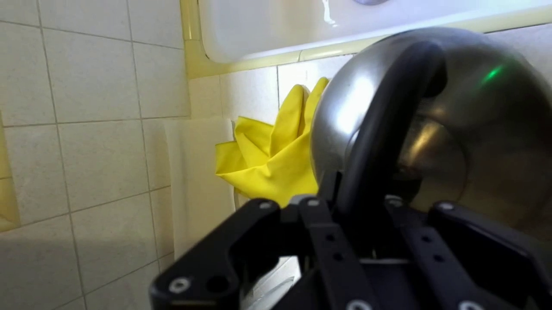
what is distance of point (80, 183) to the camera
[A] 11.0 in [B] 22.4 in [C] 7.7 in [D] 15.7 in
[D] 15.7 in
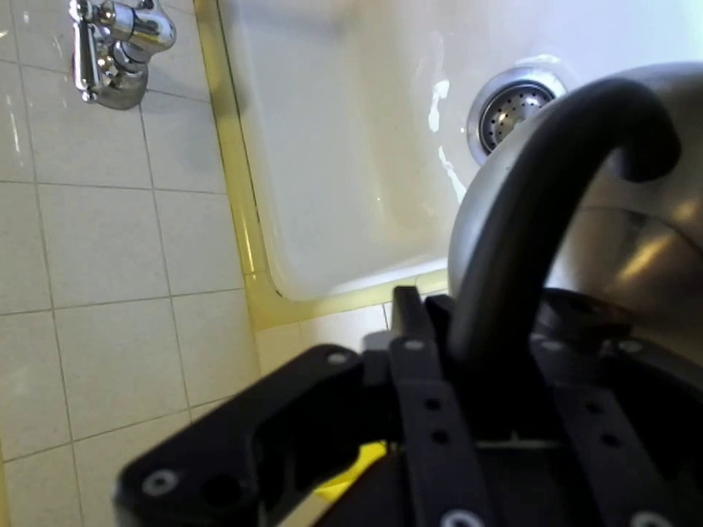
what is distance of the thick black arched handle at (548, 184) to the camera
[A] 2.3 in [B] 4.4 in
[B] 4.4 in
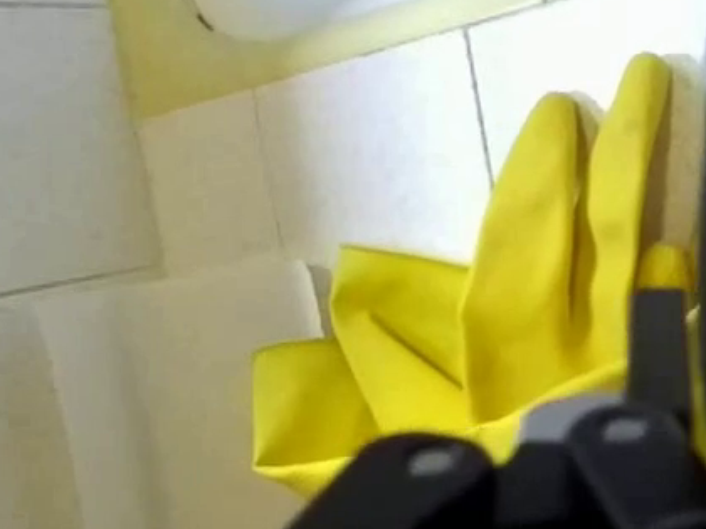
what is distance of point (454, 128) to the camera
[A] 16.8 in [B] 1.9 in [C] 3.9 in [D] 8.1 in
[A] 16.8 in
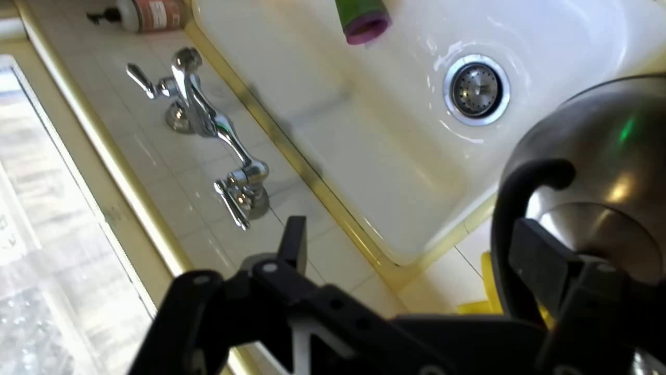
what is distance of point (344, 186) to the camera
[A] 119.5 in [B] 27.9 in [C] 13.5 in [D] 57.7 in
[B] 27.9 in
